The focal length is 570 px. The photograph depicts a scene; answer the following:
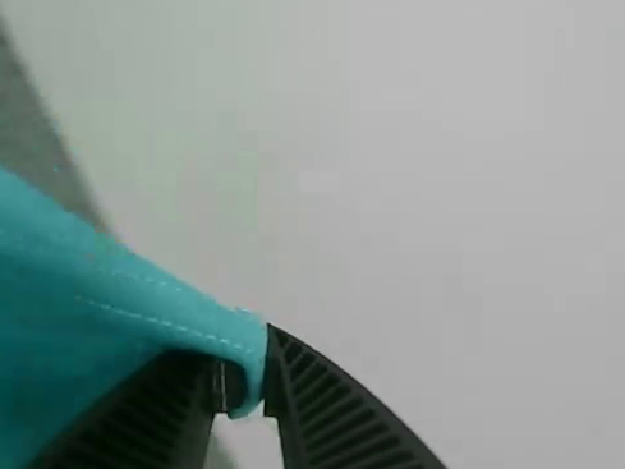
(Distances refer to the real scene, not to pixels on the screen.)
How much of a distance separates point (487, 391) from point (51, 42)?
314mm

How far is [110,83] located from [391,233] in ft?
0.56

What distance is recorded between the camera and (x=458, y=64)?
0.27 metres

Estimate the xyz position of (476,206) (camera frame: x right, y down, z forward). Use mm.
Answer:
(82, -14, 294)

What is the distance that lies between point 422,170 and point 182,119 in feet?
0.43

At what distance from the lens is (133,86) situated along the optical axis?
305mm

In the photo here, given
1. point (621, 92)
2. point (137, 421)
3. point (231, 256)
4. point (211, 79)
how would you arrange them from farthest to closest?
point (231, 256) → point (211, 79) → point (621, 92) → point (137, 421)

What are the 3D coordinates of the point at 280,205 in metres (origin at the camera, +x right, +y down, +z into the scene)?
(-0.018, -0.016, 0.321)

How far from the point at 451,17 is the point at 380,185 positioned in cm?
8.7

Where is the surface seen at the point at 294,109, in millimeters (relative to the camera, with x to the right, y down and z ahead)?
(-9, -63, 290)

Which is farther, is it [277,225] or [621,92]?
[277,225]

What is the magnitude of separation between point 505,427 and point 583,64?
0.21 meters

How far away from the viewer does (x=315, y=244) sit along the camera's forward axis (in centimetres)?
32.9

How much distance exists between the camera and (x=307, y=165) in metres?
0.30

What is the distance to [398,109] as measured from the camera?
27.9 centimetres

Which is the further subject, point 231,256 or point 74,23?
point 231,256

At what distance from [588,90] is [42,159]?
11.07 inches

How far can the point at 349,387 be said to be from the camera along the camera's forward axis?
10.5 cm

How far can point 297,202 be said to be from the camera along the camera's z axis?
0.32 metres

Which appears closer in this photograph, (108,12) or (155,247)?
(108,12)

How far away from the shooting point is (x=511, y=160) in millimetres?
282

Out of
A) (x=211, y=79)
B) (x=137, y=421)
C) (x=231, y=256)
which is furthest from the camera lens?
(x=231, y=256)

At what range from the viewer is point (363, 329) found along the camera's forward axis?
349 millimetres
